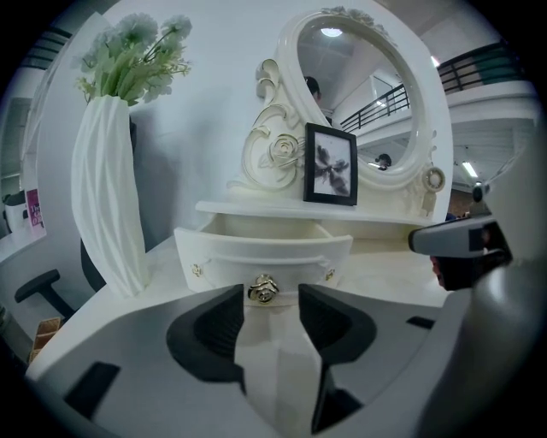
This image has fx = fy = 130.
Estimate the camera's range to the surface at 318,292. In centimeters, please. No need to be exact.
7 centimeters
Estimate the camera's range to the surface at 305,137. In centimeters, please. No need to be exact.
22 centimeters
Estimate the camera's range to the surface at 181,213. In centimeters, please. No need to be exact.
32 centimeters
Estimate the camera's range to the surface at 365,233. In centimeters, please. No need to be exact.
30 centimeters
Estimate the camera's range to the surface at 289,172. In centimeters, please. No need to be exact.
26 centimeters
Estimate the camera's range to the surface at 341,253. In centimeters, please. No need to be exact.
11 centimeters
